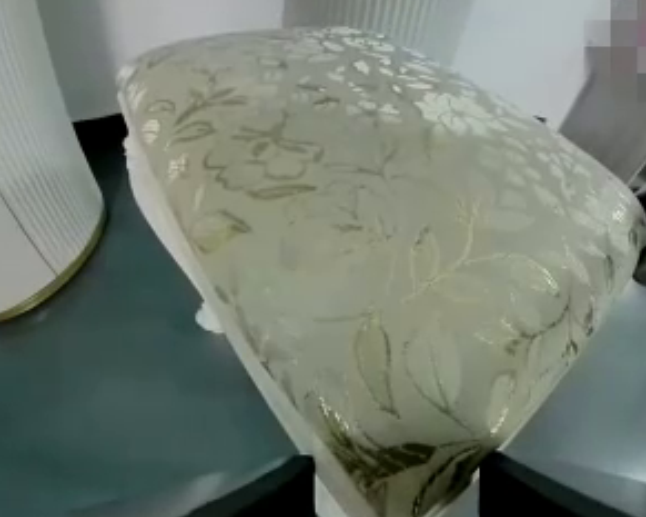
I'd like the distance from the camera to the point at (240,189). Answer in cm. 11.1 cm
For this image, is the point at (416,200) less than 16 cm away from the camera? yes
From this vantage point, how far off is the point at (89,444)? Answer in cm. 24.7 cm
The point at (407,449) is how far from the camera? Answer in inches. 2.8 in
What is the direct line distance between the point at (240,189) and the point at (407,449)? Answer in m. 0.092 m
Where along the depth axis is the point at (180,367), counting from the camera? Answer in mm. 299 mm
